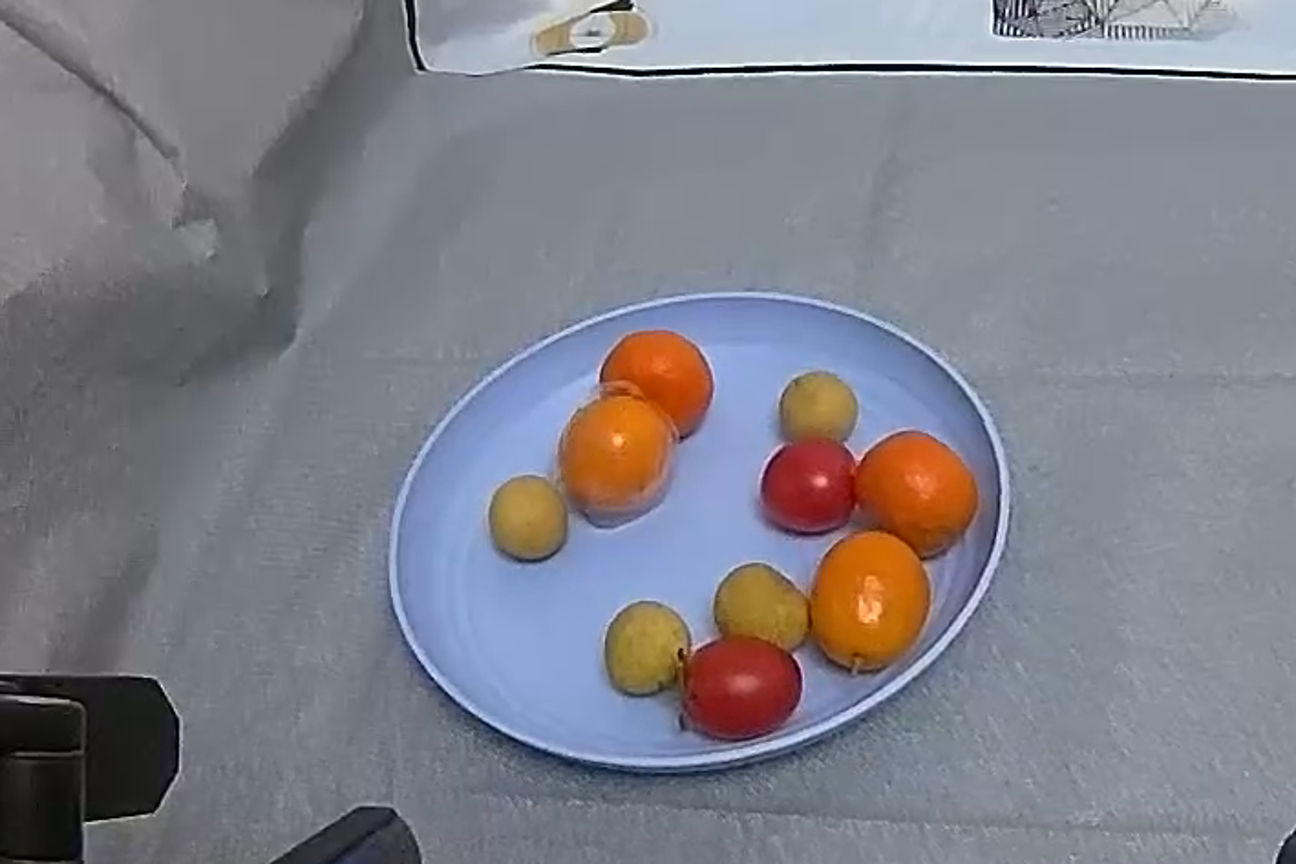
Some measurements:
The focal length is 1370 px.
Compared with the plastic-wrapped orange seen at (876, 589), is the plate seen at (499, 631) the object that calls for a wider grip from the robot hand?
(a) no (b) yes
Answer: b
If a claw at its widest opening fit the plastic-wrapped orange seen at (876, 589) with no room to spare, could it pick up the plate seen at (499, 631)?
(a) yes (b) no
Answer: b
From the camera's own point of view, is the plastic-wrapped orange seen at (876, 589) toward its left or right?
(a) right (b) left
Answer: a
Which side of the photo is the plastic-wrapped orange seen at (876, 589) on, left or right?
(a) right (b) left
Answer: a
